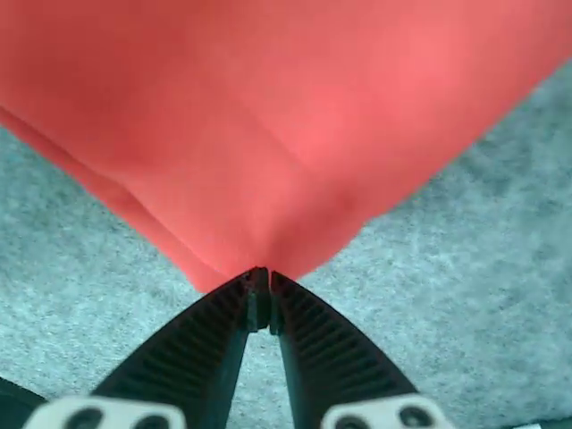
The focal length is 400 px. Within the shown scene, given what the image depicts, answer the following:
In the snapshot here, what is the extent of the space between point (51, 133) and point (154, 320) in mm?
97

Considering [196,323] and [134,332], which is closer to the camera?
[196,323]

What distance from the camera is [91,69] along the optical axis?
0.425ft

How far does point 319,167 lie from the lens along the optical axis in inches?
5.38

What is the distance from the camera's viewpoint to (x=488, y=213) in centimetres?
14.9

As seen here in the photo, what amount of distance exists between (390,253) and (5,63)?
150 millimetres

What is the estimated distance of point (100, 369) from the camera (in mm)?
222

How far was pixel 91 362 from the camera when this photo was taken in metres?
0.218

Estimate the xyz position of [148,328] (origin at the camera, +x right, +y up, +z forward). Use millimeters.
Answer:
(-72, -56, 199)

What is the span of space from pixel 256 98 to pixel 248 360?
0.450 ft

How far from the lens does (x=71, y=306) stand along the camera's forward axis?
19.3 centimetres

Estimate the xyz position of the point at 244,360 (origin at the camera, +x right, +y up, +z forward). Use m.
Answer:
(-0.026, -0.075, 0.208)

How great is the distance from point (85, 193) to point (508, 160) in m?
0.155

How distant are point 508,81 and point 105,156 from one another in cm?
13.7

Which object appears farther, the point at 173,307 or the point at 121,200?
the point at 173,307

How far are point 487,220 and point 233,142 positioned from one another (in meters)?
0.097

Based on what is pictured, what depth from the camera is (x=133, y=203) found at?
0.515 feet

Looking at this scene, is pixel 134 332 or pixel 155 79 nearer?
pixel 155 79

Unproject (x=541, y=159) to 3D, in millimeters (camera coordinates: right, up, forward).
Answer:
(83, 19, 137)

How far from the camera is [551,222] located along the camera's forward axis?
15.0cm

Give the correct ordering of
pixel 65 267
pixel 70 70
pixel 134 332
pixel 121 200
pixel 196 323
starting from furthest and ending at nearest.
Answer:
pixel 134 332 → pixel 65 267 → pixel 121 200 → pixel 70 70 → pixel 196 323

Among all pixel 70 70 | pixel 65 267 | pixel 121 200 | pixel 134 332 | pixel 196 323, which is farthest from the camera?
pixel 134 332

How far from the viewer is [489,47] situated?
0.388 feet
